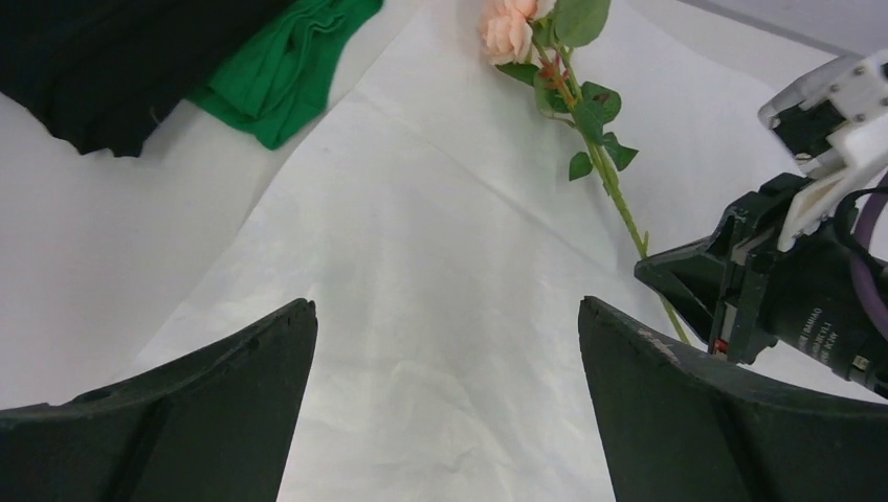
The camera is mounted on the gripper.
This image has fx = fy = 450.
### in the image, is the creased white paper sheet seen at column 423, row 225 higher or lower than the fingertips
higher

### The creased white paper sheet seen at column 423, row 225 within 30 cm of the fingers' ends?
yep

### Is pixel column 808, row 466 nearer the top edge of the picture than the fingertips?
nope

